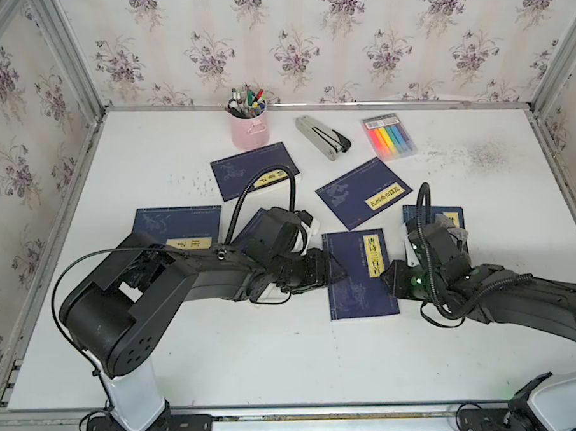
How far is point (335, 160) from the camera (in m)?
1.121
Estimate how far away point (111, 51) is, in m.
1.147
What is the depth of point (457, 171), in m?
1.115
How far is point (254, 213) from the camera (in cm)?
101.6
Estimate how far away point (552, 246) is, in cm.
98.7
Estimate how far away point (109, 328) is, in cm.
46.9
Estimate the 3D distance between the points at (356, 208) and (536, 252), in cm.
38.6
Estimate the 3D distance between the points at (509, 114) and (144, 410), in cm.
108.0
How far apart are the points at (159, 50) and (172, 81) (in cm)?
10.4
